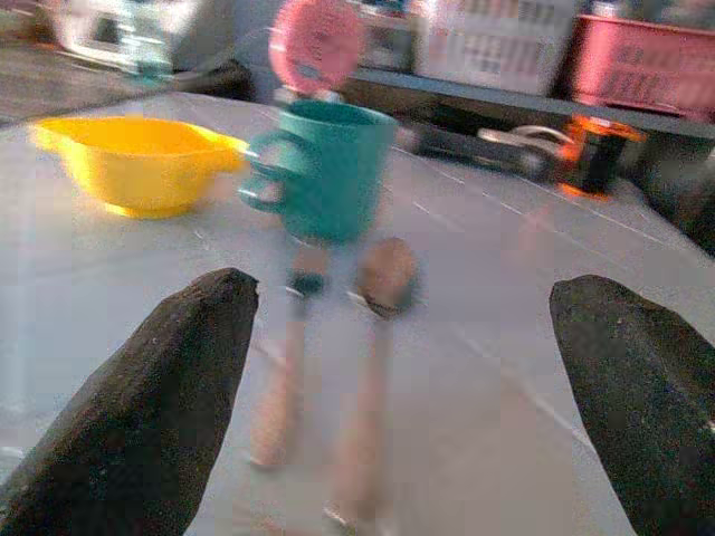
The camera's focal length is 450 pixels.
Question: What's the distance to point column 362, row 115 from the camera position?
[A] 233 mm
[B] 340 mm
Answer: B

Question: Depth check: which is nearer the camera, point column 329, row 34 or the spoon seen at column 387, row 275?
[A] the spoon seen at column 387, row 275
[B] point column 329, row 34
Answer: A

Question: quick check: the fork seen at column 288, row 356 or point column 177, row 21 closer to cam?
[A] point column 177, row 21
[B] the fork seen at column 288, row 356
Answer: B

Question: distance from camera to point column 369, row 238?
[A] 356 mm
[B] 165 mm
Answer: A

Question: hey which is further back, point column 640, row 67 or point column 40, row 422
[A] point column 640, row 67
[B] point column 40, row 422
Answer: A

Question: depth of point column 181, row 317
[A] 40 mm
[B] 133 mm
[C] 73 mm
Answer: C

